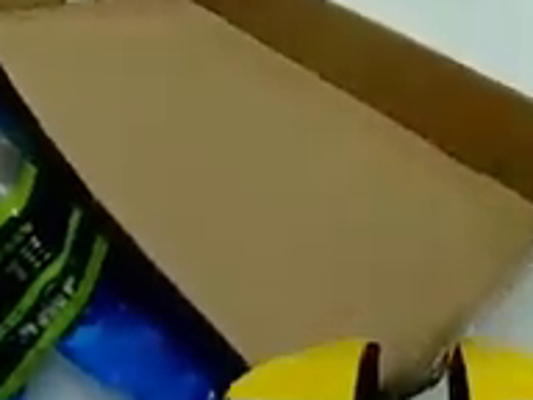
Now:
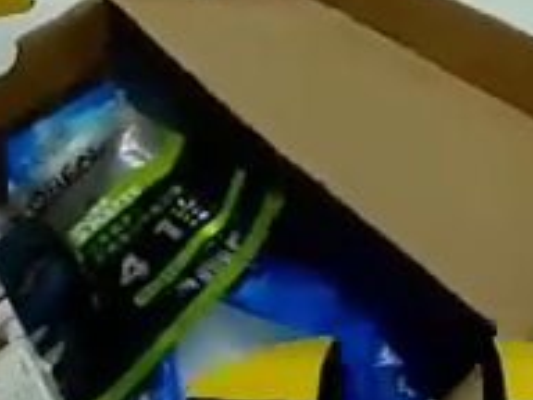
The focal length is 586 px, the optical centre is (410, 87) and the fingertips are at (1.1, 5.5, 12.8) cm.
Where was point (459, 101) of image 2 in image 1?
[334, 111]
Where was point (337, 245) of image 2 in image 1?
[154, 292]
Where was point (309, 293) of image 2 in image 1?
[138, 338]
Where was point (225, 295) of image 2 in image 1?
[60, 341]
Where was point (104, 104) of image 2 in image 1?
out of view
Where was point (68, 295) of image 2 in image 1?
out of view
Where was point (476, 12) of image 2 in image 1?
[353, 16]
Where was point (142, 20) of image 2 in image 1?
out of view
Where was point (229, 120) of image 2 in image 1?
[59, 160]
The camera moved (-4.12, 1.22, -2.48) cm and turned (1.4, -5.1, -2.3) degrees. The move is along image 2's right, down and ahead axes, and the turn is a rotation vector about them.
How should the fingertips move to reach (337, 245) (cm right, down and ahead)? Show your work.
Match in image 1: (154, 292)
Lens distortion: too large to triangulate
Estimated depth ≈ 19.5 cm
Right of the camera ≈ -2.5 cm
Down from the camera ≈ 5.4 cm
From the fingertips = (right, down, depth) − fingertips = (-2.5, 5.4, 19.5) − (1.1, 5.5, 12.8) = (-3.6, -0.1, 6.7) cm
Would closing now pinch that exact spot? no
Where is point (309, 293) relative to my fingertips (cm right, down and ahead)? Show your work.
Match in image 1: (138, 338)
Lens distortion: too large to triangulate
Estimated depth ≈ 18.8 cm
Right of the camera ≈ -3.4 cm
Down from the camera ≈ 7.0 cm
From the fingertips = (right, down, depth) − fingertips = (-3.4, 7.0, 18.8) − (1.1, 5.5, 12.8) = (-4.5, 1.5, 6.0) cm
Would closing now pinch that exact spot? no
